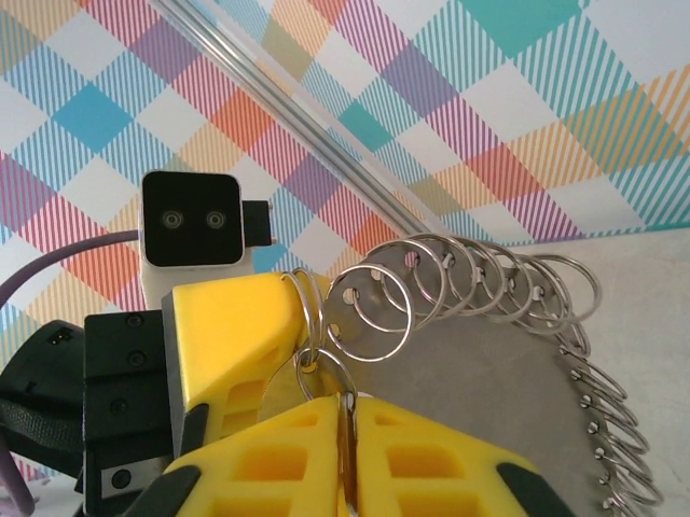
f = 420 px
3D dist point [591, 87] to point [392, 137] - 32.3 cm
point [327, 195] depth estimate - 83.8 cm
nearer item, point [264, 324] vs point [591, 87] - Point [264, 324]
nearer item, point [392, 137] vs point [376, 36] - Point [376, 36]
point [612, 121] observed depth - 42.5 cm
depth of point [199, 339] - 10.6 cm
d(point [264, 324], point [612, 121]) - 46.5 cm
